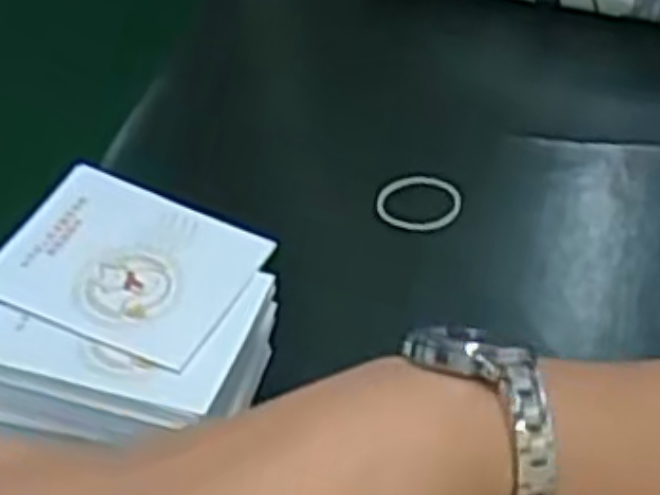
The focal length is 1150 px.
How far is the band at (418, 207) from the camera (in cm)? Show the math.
Endpoints: (374, 204), (463, 204)
True size ≈ 4.3 cm
Size in the image = 463 − 374 = 89 px
Depth = focal length × true size ÷ size in the image = 1150 × 4.3 ÷ 89 = 55.6 cm
